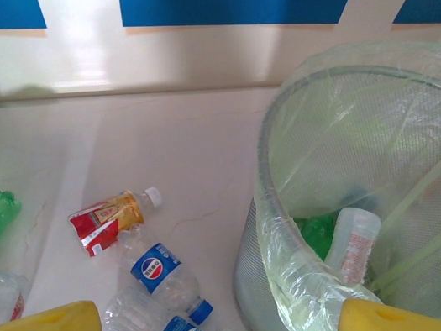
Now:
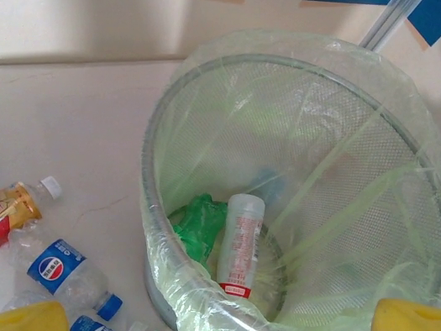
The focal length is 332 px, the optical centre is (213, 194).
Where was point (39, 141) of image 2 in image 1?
[143, 158]
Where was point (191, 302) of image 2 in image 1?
[307, 285]
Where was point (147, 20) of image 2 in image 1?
[240, 51]
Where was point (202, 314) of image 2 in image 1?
[317, 299]
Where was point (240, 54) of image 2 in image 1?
[344, 65]
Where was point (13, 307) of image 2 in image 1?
[117, 300]
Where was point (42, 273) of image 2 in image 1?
[144, 272]
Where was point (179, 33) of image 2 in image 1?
[269, 61]
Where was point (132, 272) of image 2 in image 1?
[221, 281]
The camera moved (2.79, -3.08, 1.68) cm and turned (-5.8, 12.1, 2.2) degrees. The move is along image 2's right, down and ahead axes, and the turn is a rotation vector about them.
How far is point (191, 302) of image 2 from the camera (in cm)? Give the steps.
Match in image 1: (307, 285)
Lens distortion: small
Without the rotation = (307, 285) rotated by (5.8, -12.1, -2.2) degrees = (236, 245)
Disparity in y = 245 - 302 = -57 px
Pixels from centre = 245 - 194 = 51 px
Depth = (focal length * move down - pixels from centre * move ahead) / disparity = (332 * (-3.08) - 51 * 1.68) / (-57) = (-1022.56 - 85.68) / (-57) = -1108.24 / (-57) = 19.4 cm
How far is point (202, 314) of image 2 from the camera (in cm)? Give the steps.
Match in image 1: (317, 299)
Lens distortion: small
Without the rotation = (317, 299) rotated by (5.8, -12.1, -2.2) degrees = (245, 257)
Disparity in y = 257 - 314 = -57 px
Pixels from centre = 257 - 194 = 63 px
Depth = (focal length * move down - pixels from centre * move ahead) / disparity = (332 * (-3.08) - 63 * 1.68) / (-57) = (-1022.56 - 105.84) / (-57) = -1128.4 / (-57) = 19.8 cm
